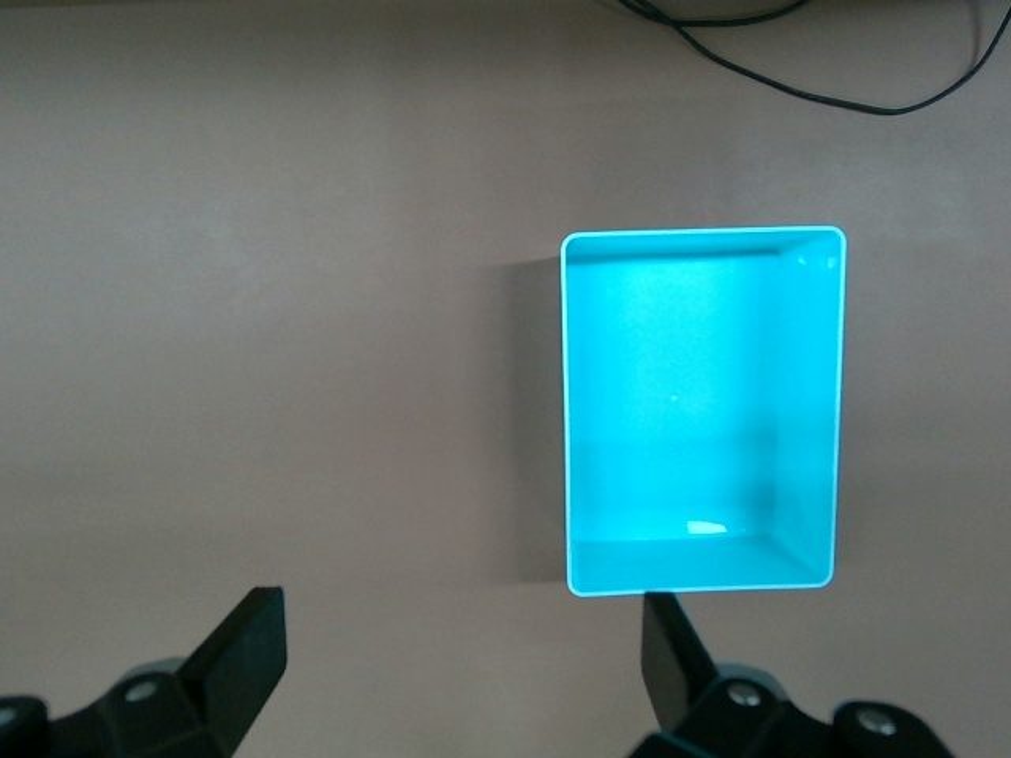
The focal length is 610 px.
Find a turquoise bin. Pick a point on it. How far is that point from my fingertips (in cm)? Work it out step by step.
Where the fingertips would meet: pixel (468, 604), depth ≈ 16.4 cm
Turquoise bin: pixel (703, 332), depth ≈ 61.8 cm
Forward = object depth - fingertip depth = 61.8 - 16.4 = 45.4 cm
Right of the fingertips ≈ 20.8 cm
Down from the fingertips ≈ -11.0 cm
Straight-line distance = √(forward² + right² + down²) = √(45.4² + 20.8² + (-11.0)²) = 51.1 cm
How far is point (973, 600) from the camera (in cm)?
65.6
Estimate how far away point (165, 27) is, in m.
0.582
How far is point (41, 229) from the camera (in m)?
0.605
